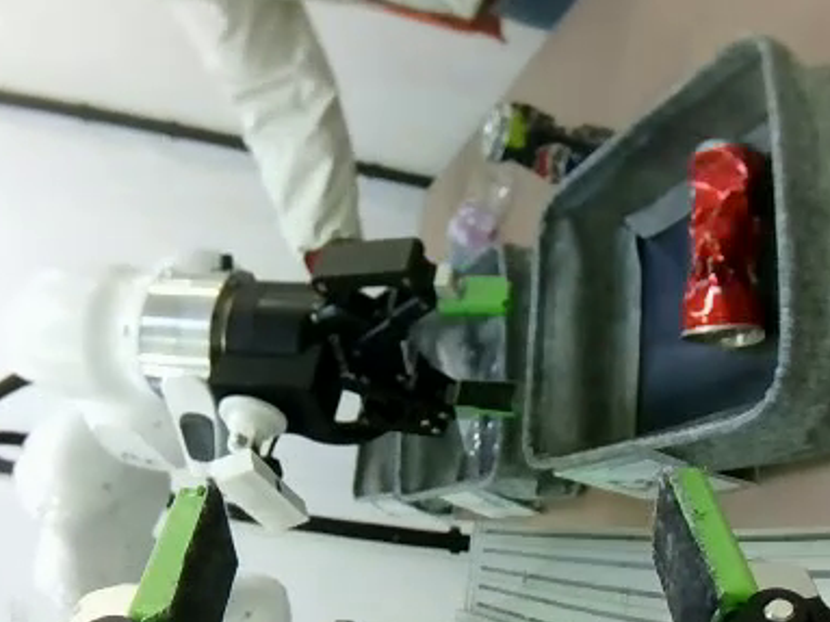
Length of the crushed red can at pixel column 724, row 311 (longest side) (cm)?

12.0 cm

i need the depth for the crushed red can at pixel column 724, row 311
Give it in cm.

42.0 cm

